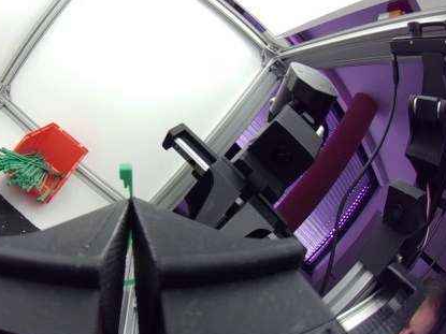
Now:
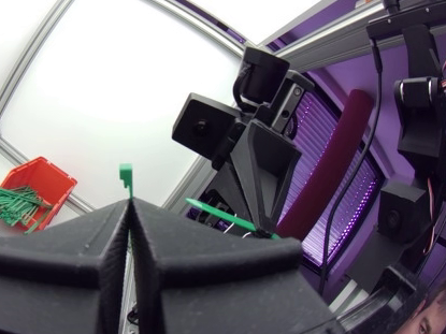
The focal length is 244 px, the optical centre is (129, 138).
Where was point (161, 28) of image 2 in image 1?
[183, 7]
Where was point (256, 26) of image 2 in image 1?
[279, 19]
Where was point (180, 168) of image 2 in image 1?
hidden
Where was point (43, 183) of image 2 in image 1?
[53, 150]
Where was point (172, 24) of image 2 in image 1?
[194, 4]
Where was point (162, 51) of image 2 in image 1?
[182, 29]
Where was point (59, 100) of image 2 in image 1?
[74, 68]
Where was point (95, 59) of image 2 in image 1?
[114, 31]
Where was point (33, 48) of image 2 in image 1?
[52, 15]
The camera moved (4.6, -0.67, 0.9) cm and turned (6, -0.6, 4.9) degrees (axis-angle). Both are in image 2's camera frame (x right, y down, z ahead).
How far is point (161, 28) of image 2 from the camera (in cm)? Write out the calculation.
Same point in image 1: (183, 7)
Lens distortion: too large to triangulate
Estimated depth ≈ 76.0 cm
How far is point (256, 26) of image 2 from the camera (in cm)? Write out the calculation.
Same point in image 1: (279, 19)
Lens distortion: too large to triangulate
Estimated depth ≈ 57.3 cm
